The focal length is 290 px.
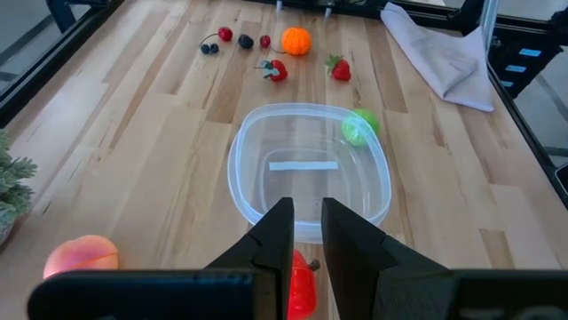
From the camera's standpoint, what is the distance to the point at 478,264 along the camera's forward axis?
307 mm

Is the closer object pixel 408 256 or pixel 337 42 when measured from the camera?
pixel 408 256

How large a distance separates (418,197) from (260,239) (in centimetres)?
32.8

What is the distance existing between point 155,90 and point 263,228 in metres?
0.407

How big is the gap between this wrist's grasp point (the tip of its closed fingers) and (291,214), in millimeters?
21

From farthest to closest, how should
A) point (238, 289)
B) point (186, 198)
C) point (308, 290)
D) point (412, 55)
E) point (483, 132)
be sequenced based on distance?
point (412, 55), point (483, 132), point (186, 198), point (308, 290), point (238, 289)

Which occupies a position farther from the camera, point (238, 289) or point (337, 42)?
point (337, 42)

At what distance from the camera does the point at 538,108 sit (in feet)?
6.671

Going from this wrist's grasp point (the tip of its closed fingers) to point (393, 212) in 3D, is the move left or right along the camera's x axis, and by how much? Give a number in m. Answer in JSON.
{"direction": "right", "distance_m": 0.116}

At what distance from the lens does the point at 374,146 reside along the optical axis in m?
0.359

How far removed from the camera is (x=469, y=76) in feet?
1.681

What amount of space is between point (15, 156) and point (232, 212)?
0.261 meters

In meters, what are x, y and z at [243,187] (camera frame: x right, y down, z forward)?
(-0.050, 0.028, 0.335)

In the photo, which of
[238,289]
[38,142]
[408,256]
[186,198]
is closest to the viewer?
[238,289]

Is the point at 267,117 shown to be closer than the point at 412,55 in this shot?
Yes

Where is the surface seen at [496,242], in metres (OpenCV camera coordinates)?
(0.241, 0.091, 0.326)

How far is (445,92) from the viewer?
1.547ft

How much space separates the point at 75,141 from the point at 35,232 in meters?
0.117

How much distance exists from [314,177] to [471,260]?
0.194 meters

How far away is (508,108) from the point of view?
0.478m

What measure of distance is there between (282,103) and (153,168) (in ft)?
0.645

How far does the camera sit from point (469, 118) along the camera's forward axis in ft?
1.490

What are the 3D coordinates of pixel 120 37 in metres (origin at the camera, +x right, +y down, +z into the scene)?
(-0.286, -0.215, 0.490)

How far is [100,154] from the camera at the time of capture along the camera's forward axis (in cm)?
34.2

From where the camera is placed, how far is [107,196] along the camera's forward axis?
1.019 feet

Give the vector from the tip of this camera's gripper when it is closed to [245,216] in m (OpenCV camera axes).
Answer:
(-0.055, 0.039, 0.203)

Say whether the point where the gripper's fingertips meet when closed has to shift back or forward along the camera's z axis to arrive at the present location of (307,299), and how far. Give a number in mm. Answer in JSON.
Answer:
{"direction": "forward", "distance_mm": 136}
